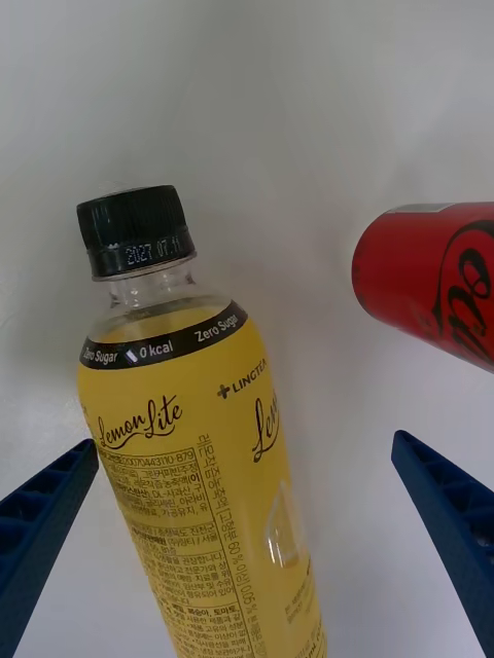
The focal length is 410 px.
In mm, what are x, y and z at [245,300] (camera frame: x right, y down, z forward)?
(0, -12, 171)

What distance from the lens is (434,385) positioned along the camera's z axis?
8.15 inches

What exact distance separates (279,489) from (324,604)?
148mm

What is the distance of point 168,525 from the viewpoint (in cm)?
12.1

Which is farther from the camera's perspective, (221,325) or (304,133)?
(304,133)

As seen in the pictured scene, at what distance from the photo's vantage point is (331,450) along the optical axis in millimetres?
202

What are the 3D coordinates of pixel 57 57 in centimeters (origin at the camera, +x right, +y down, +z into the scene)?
(-6.3, -9.1, 13.3)

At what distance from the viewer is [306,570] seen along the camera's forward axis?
153 millimetres

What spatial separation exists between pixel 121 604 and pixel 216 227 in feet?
0.615

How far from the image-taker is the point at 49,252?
14.8 centimetres

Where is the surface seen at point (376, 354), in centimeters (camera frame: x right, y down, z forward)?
(6.3, 1.2, 19.3)

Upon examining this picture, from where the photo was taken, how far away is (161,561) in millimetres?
129

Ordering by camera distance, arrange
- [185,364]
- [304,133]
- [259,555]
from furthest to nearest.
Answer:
1. [304,133]
2. [259,555]
3. [185,364]

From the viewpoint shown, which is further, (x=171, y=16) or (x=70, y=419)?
(x=70, y=419)

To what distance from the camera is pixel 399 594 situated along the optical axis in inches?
9.61

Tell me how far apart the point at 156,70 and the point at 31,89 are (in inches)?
1.68

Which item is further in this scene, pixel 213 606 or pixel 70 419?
pixel 70 419

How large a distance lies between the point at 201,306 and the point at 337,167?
0.091 metres

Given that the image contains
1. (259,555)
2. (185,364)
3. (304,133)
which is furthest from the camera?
(304,133)

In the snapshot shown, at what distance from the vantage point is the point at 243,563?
0.128m

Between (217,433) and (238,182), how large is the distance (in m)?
0.098

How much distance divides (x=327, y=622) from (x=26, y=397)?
0.700 feet

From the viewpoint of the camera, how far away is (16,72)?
13.2 cm
